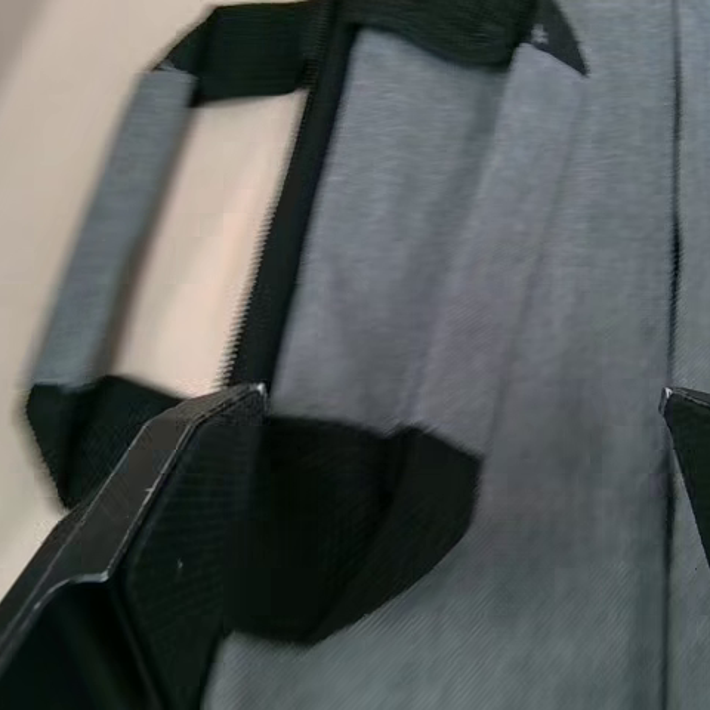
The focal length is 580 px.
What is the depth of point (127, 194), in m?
0.153
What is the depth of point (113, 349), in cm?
14.0
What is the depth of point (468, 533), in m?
0.111
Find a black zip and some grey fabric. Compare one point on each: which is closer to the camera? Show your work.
Black zip: pixel (259, 326), depth ≈ 11.8 cm
Grey fabric: pixel (122, 213), depth ≈ 15.1 cm
Compare the depths: 11.8 < 15.1
Closer: black zip
